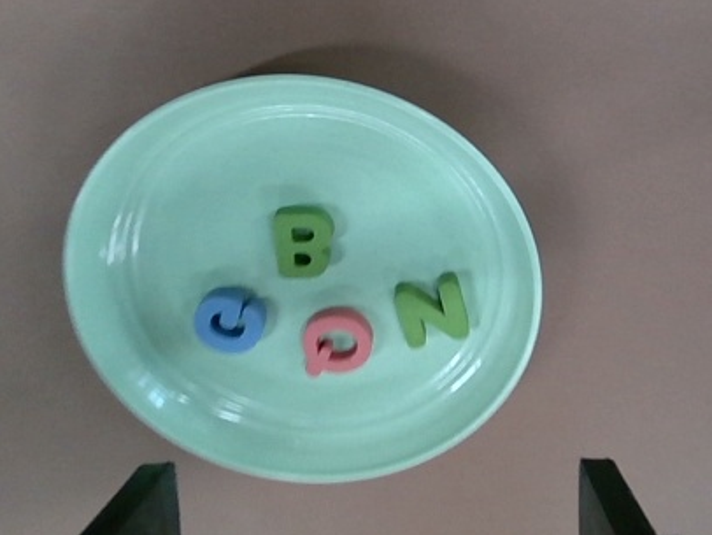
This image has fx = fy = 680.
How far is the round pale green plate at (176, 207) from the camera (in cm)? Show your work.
Physical size ~ 19.4 cm
Edges: (67, 231), (536, 325)
Size in pixels = sqrt((536 - 67)**2 + (325 - 231)**2) = 478 px
Distance from the camera = focal length * physical size / size in pixels = 680 * 19.4 / 478 = 27.6 cm
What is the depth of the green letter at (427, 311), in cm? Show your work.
Physical size ~ 2.9 cm
Edges: (399, 317), (463, 304)
Size in pixels = sqrt((463 - 399)**2 + (317 - 304)**2) = 65 px
Distance from the camera = focal length * physical size / size in pixels = 680 * 2.9 / 65 = 30.3 cm
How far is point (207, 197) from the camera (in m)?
0.287
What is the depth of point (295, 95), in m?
0.258
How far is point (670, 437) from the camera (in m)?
0.351
